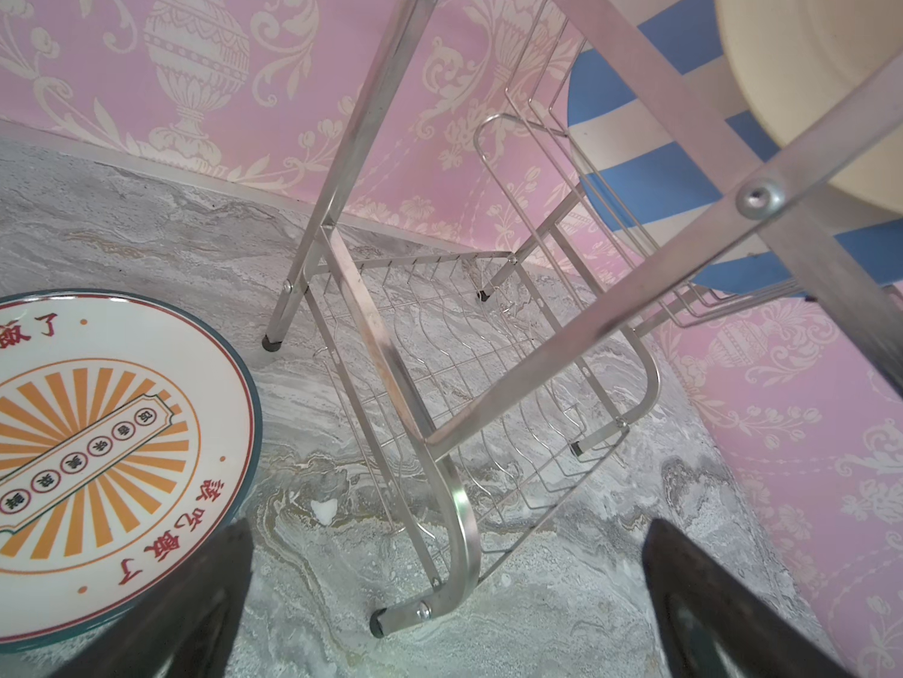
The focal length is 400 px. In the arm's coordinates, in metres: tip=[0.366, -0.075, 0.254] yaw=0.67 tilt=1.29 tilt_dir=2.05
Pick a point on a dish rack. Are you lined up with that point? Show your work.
Dish rack: at (478, 356)
Spot straight below the gripper: (231, 653)
Error right in the image ≈ 0.197 m
Error up in the image ≈ 0.288 m
Image right, in the arm's axes = (cos(yaw), sin(yaw)) = (cos(0.67), sin(0.67)) = (0.784, 0.621)
Image up, in the arm's axes = (-sin(yaw), cos(yaw)) = (-0.621, 0.784)
Move = error right * image right + error up * image up = 0.197 * (0.784, 0.621) + 0.288 * (-0.621, 0.784) = (-0.024, 0.348) m
Goal = tip + move = (0.366, -0.075) + (-0.024, 0.348) = (0.342, 0.273) m
Length of the move = sqrt((-0.024)^2 + 0.348^2) = 0.349 m
Lined up (within 0.02 m)? 0.349 >= 0.02, so no
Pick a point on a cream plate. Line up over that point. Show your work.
Cream plate: at (70, 409)
Spot straight below the gripper: (231, 653)
Error right in the image ≈ -0.139 m
Error up in the image ≈ 0.109 m
Image right, in the arm's axes = (cos(yaw), sin(yaw)) = (cos(0.67), sin(0.67)) = (0.784, 0.621)
Image up, in the arm's axes = (-sin(yaw), cos(yaw)) = (-0.621, 0.784)
Move = error right * image right + error up * image up = -0.139 * (0.784, 0.621) + 0.109 * (-0.621, 0.784) = (-0.177, -0.001) m
Goal = tip + move = (0.366, -0.075) + (-0.177, -0.001) = (0.189, -0.076) m
Length of the move = sqrt((-0.177)^2 + (-0.001)^2) = 0.177 m
Lined up before moving (within 0.02 m)? 0.177 >= 0.02, so no
